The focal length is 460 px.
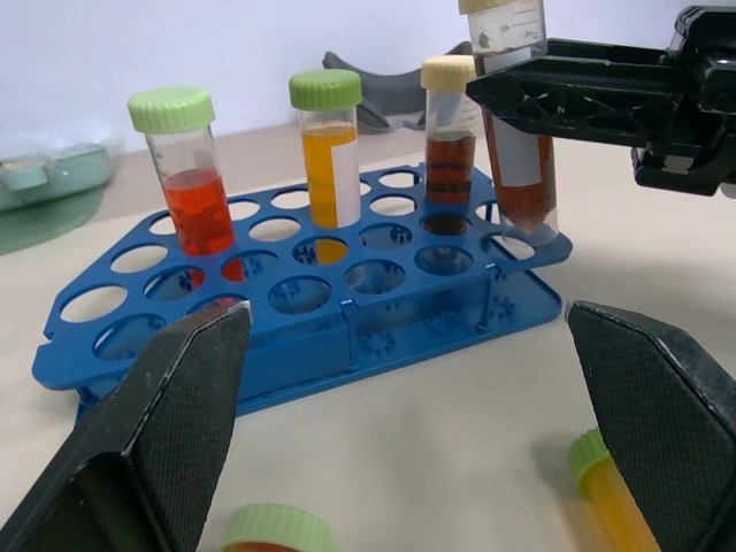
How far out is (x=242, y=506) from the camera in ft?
0.538

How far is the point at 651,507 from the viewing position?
0.239 ft

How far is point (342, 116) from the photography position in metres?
0.215

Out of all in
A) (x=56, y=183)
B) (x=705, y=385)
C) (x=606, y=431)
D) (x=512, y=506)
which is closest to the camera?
(x=705, y=385)

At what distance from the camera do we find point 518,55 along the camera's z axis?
0.553 ft

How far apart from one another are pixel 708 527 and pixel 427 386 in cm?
14.8

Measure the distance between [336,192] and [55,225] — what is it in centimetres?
27.4

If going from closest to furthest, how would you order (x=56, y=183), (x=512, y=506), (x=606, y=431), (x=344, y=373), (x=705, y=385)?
(x=705, y=385) < (x=606, y=431) < (x=512, y=506) < (x=344, y=373) < (x=56, y=183)

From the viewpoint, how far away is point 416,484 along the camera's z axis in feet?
0.544

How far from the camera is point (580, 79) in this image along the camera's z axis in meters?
0.157

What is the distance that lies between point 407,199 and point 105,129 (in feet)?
1.302

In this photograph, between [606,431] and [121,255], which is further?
[121,255]

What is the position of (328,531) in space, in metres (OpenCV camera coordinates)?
(-0.012, 0.077, 0.138)

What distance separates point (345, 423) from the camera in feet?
0.633

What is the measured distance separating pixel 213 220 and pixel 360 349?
9.6 cm

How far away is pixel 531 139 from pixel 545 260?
0.057 meters

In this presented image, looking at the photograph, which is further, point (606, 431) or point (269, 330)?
point (269, 330)

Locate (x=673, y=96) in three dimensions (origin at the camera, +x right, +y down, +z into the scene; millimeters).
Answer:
(99, -59, 147)

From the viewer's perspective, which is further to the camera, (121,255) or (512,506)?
(121,255)

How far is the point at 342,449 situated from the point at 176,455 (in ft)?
0.411

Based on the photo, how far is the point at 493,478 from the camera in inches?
6.52

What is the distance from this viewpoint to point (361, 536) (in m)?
0.152

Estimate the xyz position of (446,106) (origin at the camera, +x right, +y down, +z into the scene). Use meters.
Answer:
(0.041, -0.089, 0.237)
